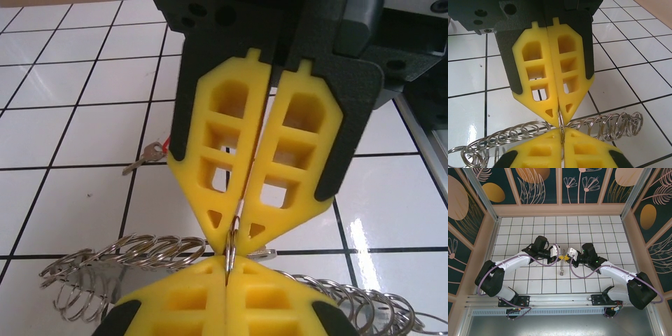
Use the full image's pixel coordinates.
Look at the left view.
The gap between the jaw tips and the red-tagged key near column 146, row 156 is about 23.5cm.
